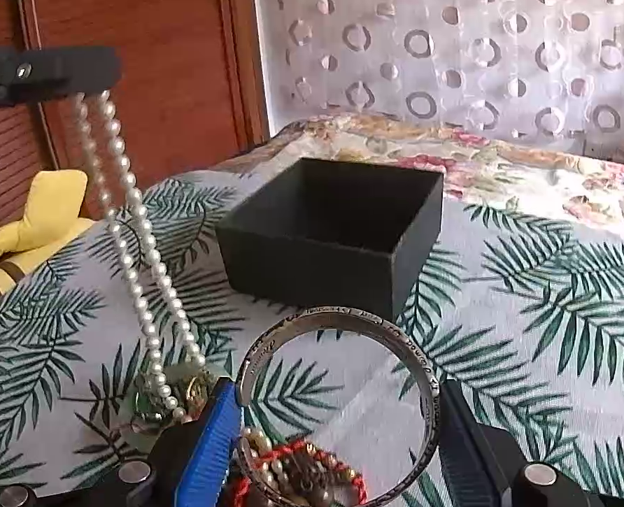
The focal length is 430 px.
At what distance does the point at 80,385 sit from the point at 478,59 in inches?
81.80

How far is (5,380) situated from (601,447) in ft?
1.309

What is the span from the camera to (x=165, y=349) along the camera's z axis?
277 millimetres

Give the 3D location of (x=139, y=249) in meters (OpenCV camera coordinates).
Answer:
(-0.168, -0.006, 0.397)

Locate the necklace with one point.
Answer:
[137,245]

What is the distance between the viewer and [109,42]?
0.905m

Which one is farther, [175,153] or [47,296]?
[175,153]

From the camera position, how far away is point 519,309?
0.266 metres

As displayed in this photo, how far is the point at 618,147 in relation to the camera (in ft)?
5.396

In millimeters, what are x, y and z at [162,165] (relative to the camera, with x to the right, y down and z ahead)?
(-433, -258, 1183)

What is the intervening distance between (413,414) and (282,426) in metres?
0.070

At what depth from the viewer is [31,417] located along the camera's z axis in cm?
23.1

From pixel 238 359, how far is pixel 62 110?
34.55 inches

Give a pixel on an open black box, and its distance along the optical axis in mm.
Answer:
(340, 231), 376 mm

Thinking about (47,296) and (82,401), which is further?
(47,296)

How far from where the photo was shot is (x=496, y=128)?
1.934 meters

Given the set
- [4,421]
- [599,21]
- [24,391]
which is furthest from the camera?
[599,21]

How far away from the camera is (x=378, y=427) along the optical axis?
20.8cm

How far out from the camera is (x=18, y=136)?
778 millimetres

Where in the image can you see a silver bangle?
(340, 322)
